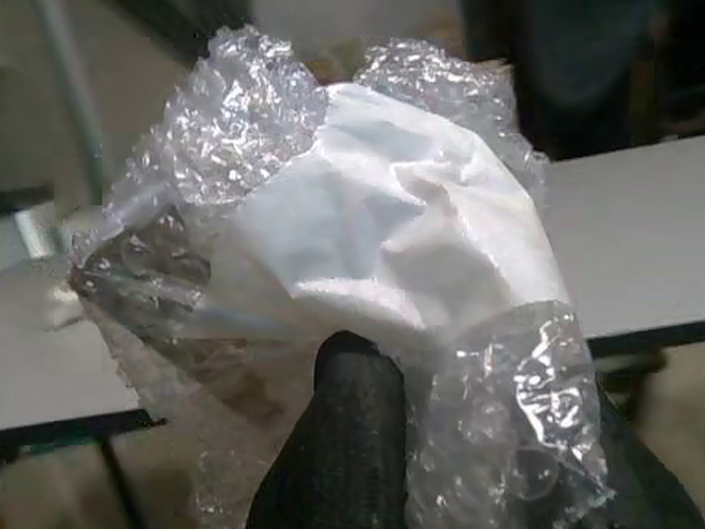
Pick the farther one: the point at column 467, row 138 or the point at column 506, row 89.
The point at column 506, row 89
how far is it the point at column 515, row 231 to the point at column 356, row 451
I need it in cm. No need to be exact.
4 cm
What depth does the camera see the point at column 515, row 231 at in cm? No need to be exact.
9 cm
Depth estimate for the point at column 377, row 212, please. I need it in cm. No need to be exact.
9 cm
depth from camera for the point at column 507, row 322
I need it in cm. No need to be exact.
8 cm
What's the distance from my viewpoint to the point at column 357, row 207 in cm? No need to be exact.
9 cm
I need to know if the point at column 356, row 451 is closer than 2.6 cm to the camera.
No
